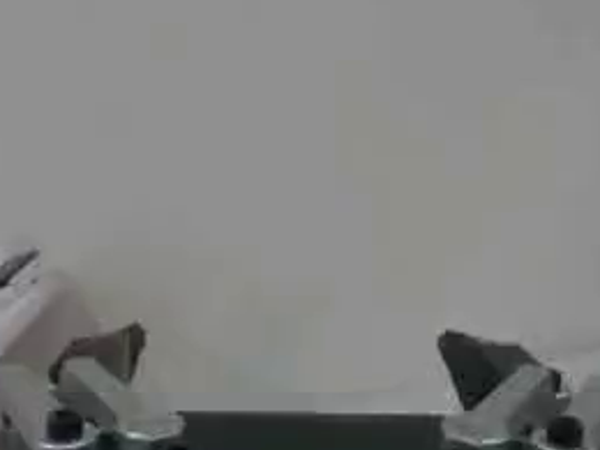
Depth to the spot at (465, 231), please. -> Close to 73.7 centimeters.
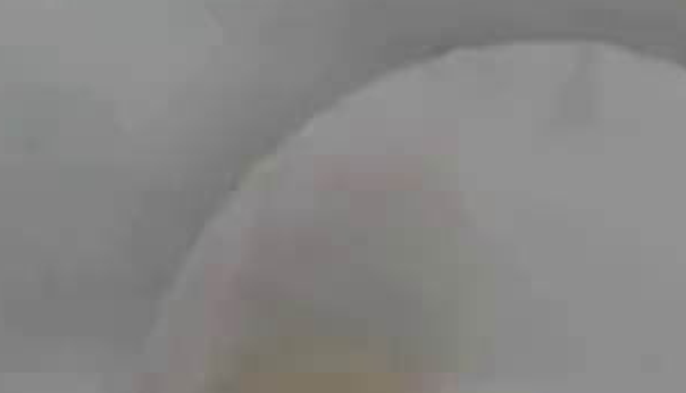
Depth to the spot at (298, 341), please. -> Close to 26.2 centimeters.
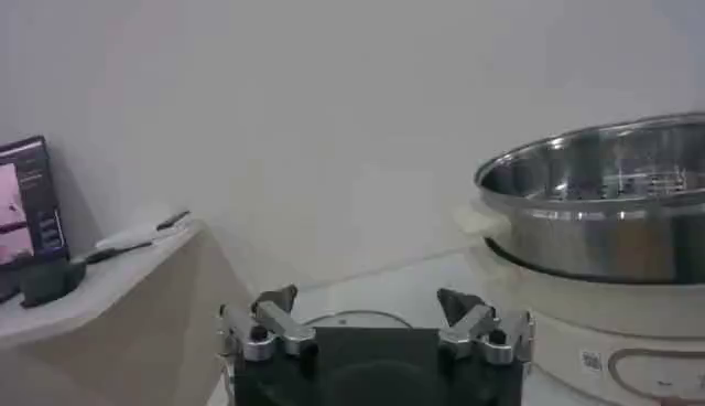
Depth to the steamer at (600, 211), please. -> Close to 28.4 centimeters.
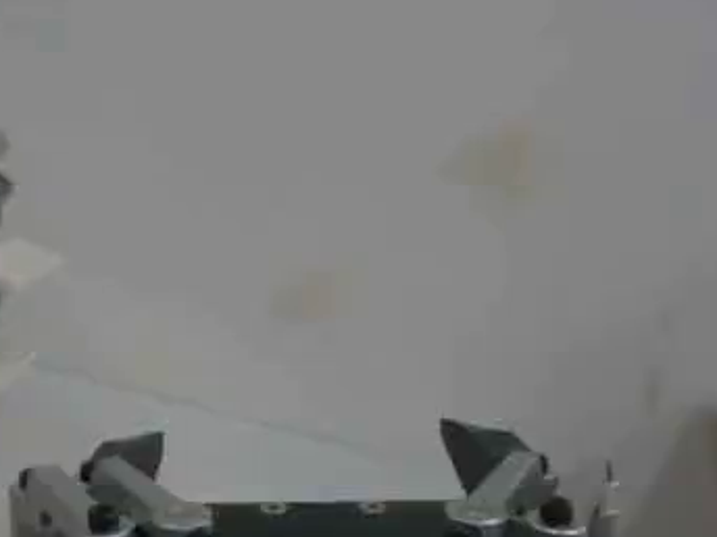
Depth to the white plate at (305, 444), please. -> Close to 69.4 centimeters.
